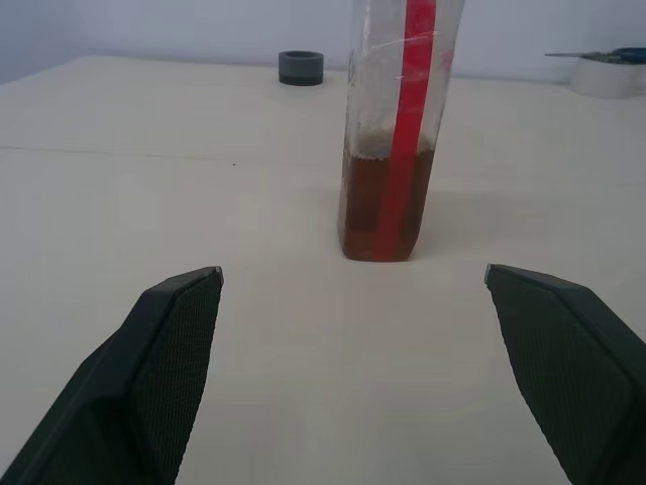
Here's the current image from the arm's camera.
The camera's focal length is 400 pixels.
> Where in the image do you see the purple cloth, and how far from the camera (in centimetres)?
The camera can't see the purple cloth from here.
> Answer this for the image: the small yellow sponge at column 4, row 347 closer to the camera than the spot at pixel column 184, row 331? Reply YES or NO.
There isn't a small yellow sponge in this view.
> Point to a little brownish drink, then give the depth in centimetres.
column 388, row 201, 21 cm
